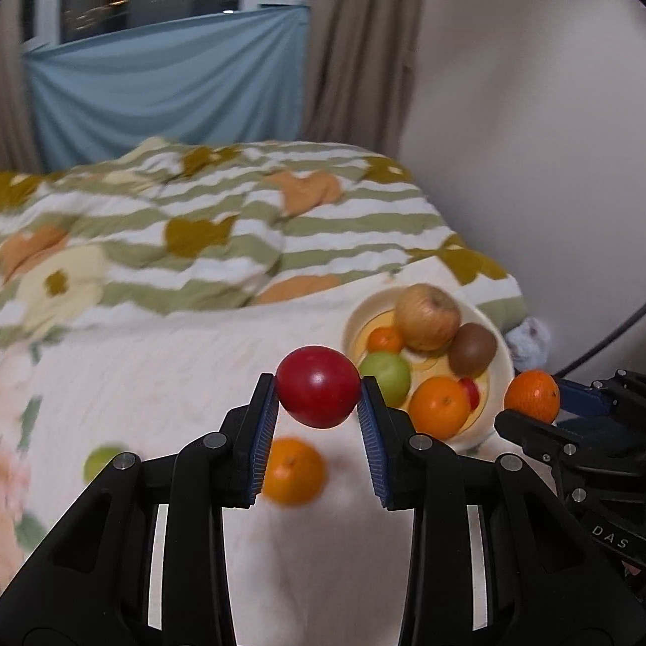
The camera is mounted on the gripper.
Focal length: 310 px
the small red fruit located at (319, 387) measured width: 3.2 cm
